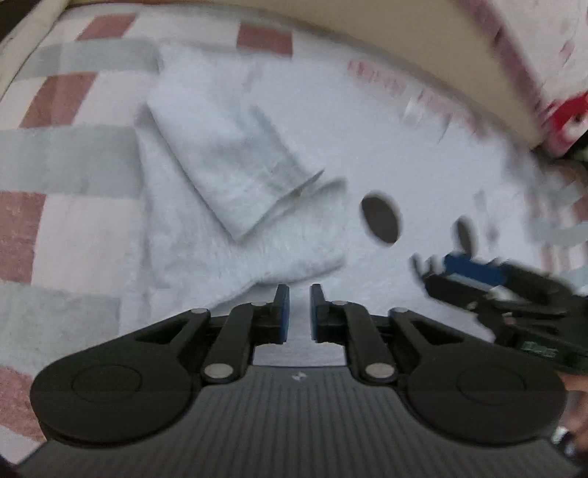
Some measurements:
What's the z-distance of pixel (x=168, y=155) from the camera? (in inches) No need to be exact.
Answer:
approx. 7in
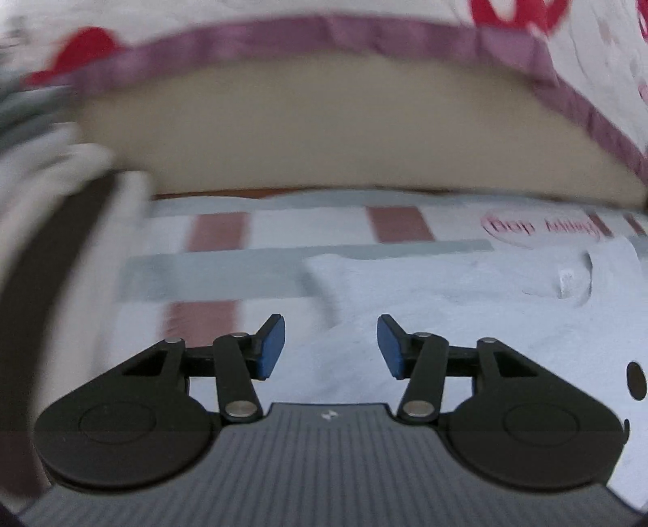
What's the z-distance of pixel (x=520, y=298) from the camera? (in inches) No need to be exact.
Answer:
approx. 9in
